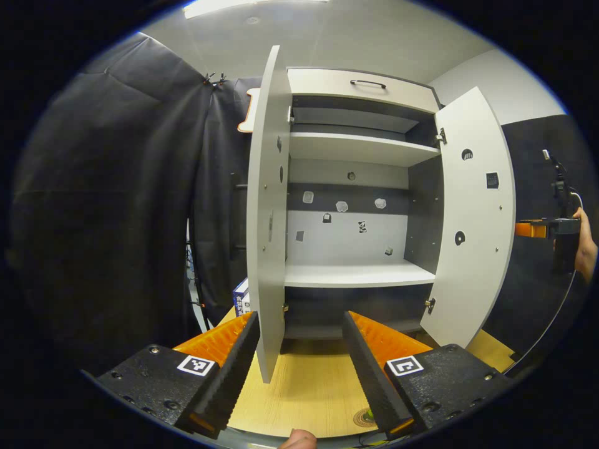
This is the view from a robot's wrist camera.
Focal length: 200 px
pixel 297,302 range from camera (centimetres): 73.2
Euclidean pixel 327,352–pixel 274,217 (centimetres): 56.6
straight-line distance pixel 297,302 to pixel 458,257 (centimetres): 59.7
pixel 458,257 depth (from camera) (centimetres): 37.9
